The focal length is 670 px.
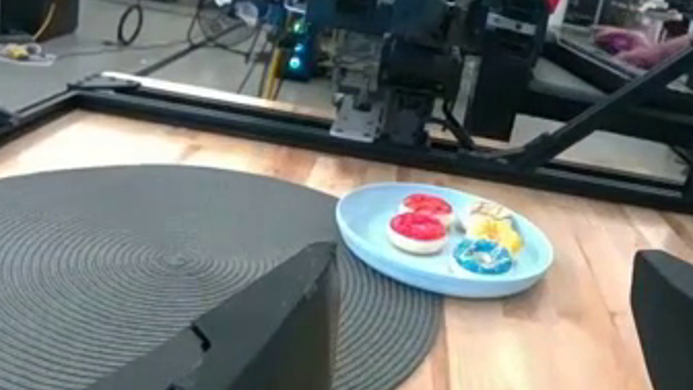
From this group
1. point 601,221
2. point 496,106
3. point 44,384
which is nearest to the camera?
point 44,384

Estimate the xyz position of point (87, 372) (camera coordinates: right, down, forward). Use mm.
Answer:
(-125, 86, 350)

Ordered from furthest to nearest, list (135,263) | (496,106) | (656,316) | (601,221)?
(496,106), (601,221), (135,263), (656,316)

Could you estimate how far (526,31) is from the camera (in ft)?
1.96

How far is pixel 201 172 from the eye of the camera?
0.61 m

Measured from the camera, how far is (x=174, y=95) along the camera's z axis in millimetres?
762

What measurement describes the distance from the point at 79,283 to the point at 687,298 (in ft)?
1.30

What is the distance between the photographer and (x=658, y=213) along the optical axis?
0.71m

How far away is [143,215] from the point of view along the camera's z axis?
0.52 meters

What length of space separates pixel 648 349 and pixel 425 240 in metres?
0.42

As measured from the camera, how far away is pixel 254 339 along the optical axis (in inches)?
2.89

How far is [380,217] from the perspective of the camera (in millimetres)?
570

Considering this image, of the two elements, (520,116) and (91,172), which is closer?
(91,172)

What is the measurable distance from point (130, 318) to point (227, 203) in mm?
176

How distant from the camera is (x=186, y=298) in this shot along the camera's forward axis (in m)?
0.43

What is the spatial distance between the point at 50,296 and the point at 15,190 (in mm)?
150

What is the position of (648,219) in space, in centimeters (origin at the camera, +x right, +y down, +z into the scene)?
(32.5, 2.7, 68.5)

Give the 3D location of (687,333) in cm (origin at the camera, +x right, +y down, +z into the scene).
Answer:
(4.6, 1.9, 8.5)

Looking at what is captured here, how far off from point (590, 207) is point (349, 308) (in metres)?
0.37

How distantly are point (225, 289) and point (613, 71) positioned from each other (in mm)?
756

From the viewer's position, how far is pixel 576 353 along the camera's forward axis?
43.2 cm

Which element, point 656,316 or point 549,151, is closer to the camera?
point 656,316
